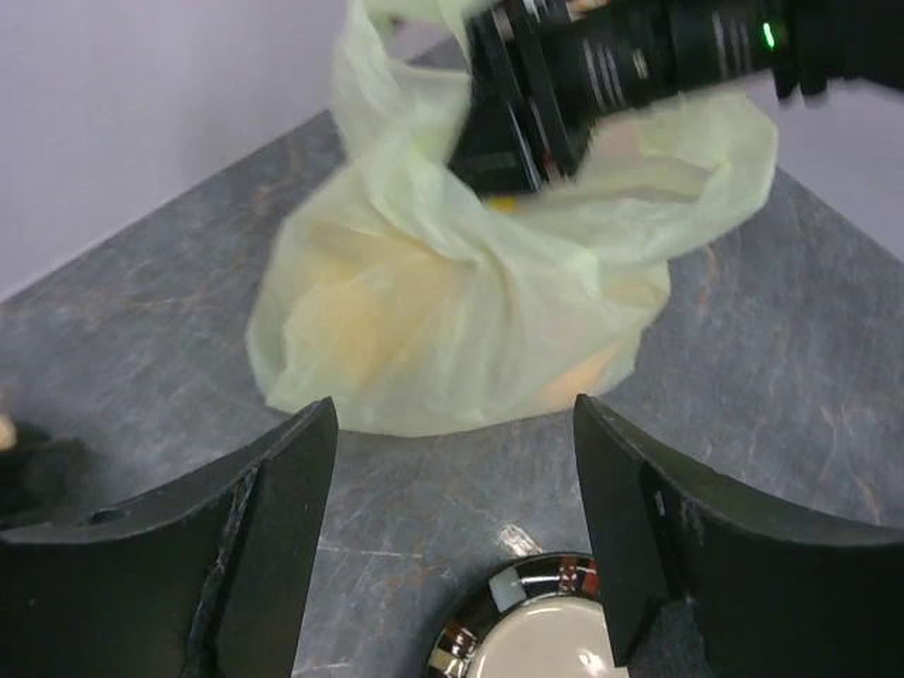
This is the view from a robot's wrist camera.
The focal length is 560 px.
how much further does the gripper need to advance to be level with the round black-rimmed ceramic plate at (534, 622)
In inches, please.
0.8 in
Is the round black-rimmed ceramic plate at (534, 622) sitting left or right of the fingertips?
right
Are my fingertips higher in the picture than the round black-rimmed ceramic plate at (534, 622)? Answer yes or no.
yes
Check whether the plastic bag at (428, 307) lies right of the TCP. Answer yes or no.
no
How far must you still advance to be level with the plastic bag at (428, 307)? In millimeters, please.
172 mm
